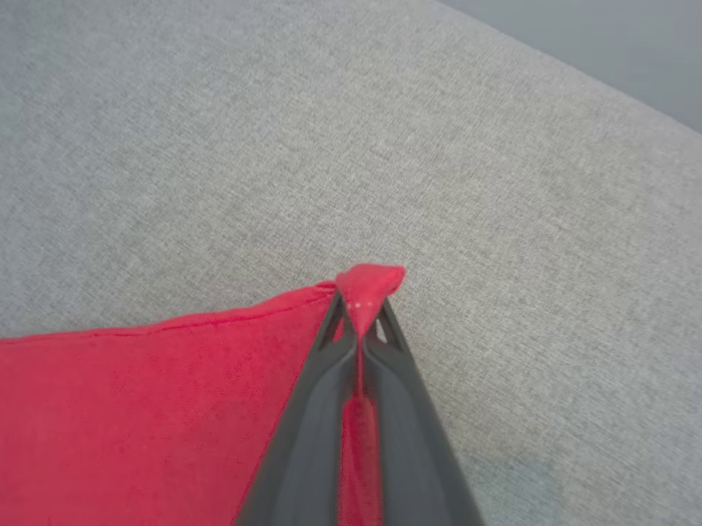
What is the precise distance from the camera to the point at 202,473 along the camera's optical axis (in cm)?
13.6

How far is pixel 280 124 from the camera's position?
0.587 ft

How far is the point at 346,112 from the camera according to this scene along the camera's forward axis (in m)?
0.182

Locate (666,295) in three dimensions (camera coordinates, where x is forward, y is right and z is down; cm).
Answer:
(16.2, 14.3, 1.5)

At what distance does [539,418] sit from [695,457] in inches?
2.69

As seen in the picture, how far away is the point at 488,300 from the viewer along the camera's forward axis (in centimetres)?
15.8

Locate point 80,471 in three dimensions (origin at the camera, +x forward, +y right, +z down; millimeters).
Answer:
(137, -108, 83)

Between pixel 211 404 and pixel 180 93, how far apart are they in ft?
0.509

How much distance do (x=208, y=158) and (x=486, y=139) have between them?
0.455 ft

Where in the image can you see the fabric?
[362,307]

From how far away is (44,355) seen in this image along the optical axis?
15.0cm

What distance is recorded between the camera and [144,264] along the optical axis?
16.2cm

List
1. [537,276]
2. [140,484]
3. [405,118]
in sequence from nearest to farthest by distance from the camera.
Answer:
[140,484], [537,276], [405,118]

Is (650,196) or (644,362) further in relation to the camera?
(650,196)

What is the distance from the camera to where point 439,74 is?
0.633 ft

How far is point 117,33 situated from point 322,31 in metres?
0.116

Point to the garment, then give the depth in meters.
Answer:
(99, 417), 0.142 meters

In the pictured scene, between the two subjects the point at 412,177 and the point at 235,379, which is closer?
the point at 235,379

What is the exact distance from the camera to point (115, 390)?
0.475 ft
